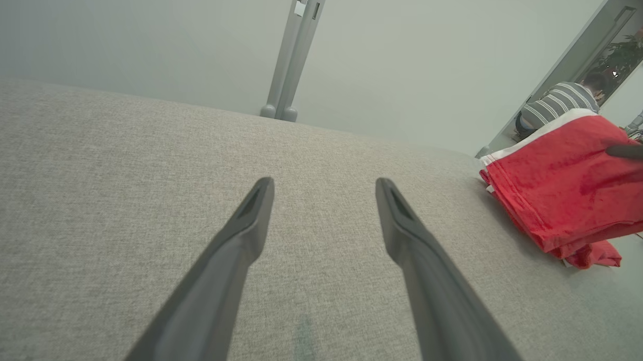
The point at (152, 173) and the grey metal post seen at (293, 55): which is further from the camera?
The grey metal post seen at (293, 55).
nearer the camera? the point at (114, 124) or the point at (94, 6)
The point at (114, 124), it seems.
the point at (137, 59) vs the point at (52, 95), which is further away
The point at (137, 59) is further.
